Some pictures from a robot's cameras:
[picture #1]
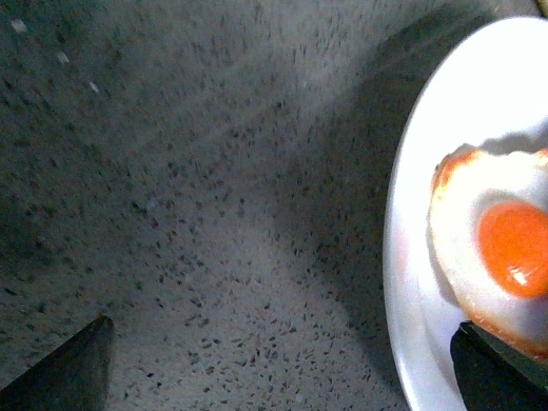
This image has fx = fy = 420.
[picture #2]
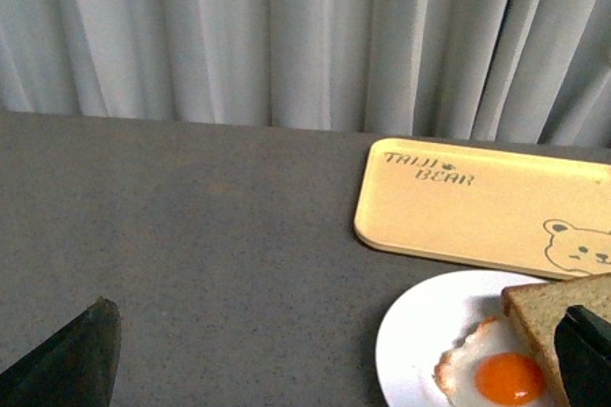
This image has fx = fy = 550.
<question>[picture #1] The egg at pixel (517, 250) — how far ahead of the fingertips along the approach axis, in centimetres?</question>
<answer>about 6.9 cm</answer>
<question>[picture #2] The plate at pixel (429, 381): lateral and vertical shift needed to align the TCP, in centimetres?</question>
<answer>right: 9.2 cm and down: 22.7 cm</answer>
